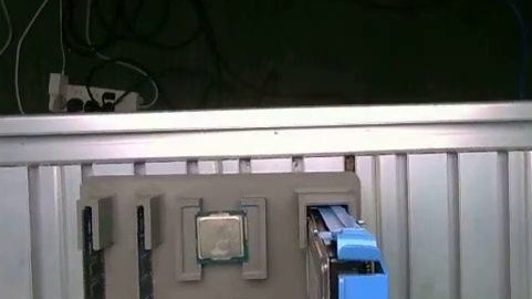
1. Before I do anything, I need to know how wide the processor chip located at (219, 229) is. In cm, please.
I'd put it at 3.5 cm.
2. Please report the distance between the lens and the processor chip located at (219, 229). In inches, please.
12.3 in.
